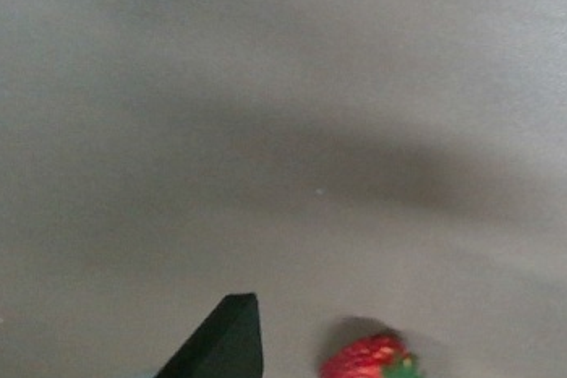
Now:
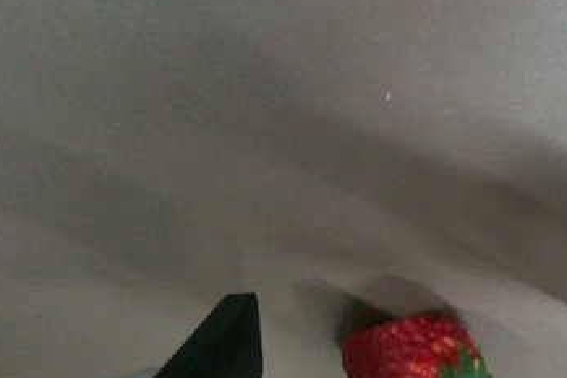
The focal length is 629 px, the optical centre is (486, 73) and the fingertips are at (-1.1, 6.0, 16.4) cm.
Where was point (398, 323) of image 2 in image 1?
[352, 345]
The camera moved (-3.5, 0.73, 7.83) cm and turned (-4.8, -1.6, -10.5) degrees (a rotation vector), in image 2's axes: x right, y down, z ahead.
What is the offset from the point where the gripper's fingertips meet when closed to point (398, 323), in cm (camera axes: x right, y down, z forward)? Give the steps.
In image 1: (352, 345)
Lens distortion: small
Without the rotation = (352, 345) rotated by (4.8, 1.6, 10.5) degrees = (333, 257)
Disparity in y = 257 - 323 = -66 px
Pixels from centre = 257 - 73 = 184 px
Depth = (focal length × move down - pixels from centre × move ahead) / disparity = (629 × 0.73 - 184 × 7.83) / (-66) = (459.17 - 1440.72) / (-66) = -981.55 / (-66) = 14.9 cm
Right of the camera = (x - centre x) × depth / focal length = (398 - 486) × 14.9 / 629 = -2.1 cm
Down from the camera = (y - centre y) × depth / focal length = (323 - 73) × 14.9 / 629 = 5.9 cm
From the fingertips = (right, down, depth) - fingertips = (-2.1, 5.9, 14.9) - (-1.1, 6.0, 16.4) = (-1.0, -0.1, -1.5) cm
Between the fingers? yes
